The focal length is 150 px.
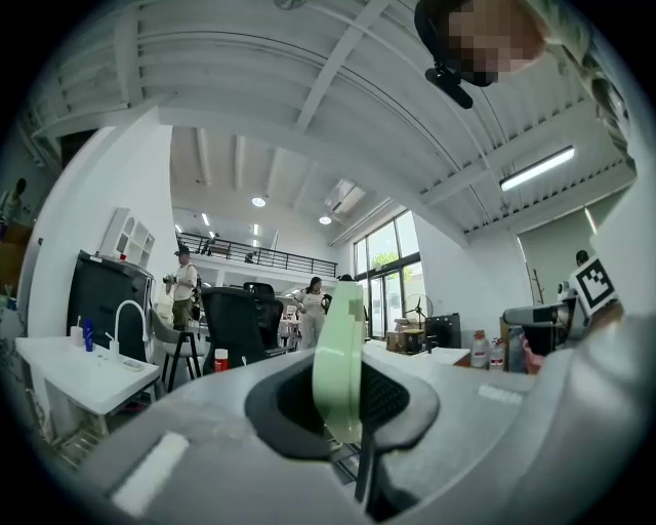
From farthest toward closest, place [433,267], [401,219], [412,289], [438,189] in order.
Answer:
[401,219]
[412,289]
[433,267]
[438,189]

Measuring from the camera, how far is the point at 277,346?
4.341 ft

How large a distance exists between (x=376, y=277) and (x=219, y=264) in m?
6.002

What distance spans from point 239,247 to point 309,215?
3542 millimetres

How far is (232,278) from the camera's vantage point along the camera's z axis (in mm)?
5834

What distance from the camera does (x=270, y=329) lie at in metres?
1.303

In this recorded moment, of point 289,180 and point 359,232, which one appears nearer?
point 289,180

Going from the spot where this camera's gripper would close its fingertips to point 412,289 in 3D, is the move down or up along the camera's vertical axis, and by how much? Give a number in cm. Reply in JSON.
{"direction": "down", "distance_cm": 62.6}

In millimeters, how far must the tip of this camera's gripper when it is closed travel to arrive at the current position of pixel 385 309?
5326

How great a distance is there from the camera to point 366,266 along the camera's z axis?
627.2cm

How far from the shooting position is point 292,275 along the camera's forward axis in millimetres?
6467

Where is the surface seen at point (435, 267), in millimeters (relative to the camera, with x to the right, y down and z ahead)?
(2534, 19, 3404)

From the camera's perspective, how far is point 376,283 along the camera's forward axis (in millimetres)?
5557

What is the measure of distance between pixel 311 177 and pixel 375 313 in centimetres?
553.1

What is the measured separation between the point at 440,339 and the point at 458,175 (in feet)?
8.718

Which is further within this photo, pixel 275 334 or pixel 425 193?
pixel 425 193

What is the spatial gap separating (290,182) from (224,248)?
3826mm

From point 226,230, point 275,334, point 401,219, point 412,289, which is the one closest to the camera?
point 275,334

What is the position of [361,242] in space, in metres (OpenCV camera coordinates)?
(1.309, -1.077, 6.847)

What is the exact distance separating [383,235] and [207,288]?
5713 millimetres

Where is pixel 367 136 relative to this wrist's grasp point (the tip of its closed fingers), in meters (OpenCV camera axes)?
(0.341, -1.344, 1.141)

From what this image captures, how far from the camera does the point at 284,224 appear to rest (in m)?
6.752

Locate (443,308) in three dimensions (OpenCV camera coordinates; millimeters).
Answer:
(2553, 964, 3048)

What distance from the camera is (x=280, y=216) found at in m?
6.681

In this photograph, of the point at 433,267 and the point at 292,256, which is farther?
the point at 292,256

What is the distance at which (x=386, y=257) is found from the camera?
5.319 meters

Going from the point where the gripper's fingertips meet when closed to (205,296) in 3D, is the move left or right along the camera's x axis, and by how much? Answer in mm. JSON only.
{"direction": "left", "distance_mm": 776}
